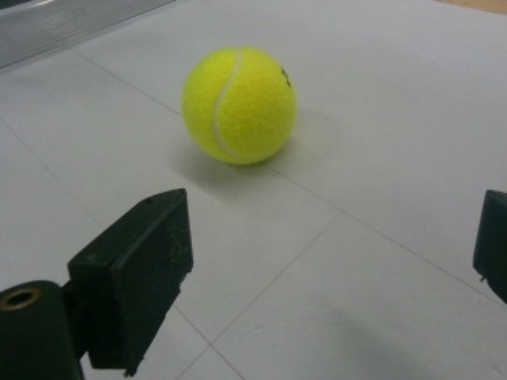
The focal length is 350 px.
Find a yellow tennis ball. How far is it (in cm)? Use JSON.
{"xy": [238, 98], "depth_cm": 17.4}
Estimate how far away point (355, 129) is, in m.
0.236
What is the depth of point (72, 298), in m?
0.063
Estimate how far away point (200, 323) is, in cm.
15.2
